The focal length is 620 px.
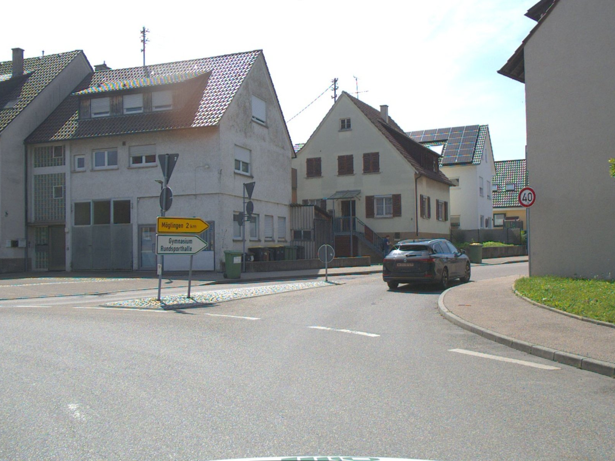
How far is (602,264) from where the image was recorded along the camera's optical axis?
59.0 feet

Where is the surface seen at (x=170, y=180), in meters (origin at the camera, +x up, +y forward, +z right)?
(2.21, 28.49, -6.31)

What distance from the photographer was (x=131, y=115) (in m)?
30.4

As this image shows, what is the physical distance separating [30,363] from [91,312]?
6.36m

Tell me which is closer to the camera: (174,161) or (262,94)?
(174,161)

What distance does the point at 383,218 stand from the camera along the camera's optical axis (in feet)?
128

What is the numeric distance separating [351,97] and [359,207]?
7218 mm

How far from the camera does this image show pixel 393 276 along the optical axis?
60.2 feet

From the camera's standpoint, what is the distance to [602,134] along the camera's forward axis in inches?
708

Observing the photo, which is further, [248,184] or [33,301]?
[248,184]

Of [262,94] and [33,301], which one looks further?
[262,94]

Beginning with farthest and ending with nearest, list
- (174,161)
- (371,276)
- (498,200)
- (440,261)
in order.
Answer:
(498,200)
(174,161)
(371,276)
(440,261)

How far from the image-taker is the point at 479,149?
49239 millimetres

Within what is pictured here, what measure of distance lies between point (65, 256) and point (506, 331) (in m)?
28.2

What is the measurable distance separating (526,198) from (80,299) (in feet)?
43.8

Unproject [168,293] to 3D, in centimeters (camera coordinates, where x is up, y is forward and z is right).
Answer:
(-184, 1891, -426)

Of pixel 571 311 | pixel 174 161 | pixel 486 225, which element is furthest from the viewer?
pixel 486 225

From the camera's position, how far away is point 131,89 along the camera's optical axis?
99.2ft

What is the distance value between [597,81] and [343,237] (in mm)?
22276

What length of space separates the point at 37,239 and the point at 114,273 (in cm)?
565

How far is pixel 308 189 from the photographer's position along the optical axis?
4135cm

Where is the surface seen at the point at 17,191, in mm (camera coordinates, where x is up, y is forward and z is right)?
(1821, 30028, -14153)

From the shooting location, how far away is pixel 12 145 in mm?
29838
